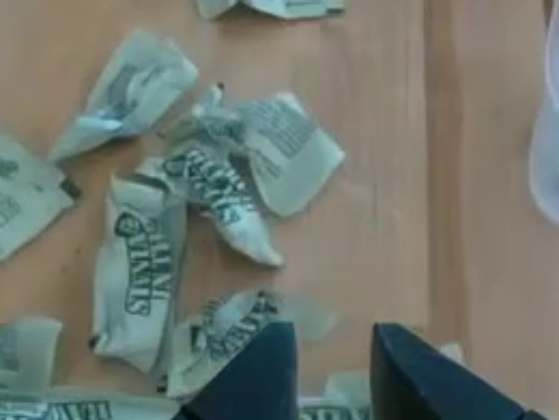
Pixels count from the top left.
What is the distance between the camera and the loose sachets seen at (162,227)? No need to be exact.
I'd estimate 8 inches.

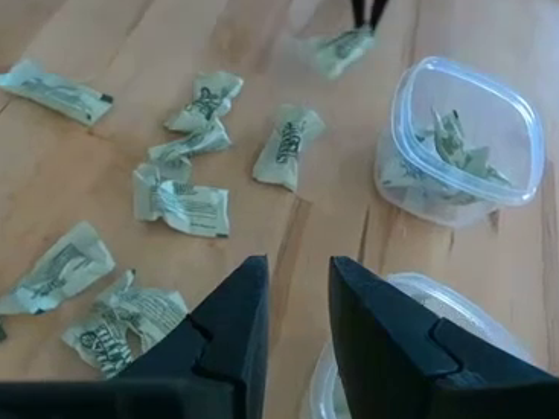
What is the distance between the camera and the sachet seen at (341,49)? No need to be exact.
I'd estimate 13 inches.

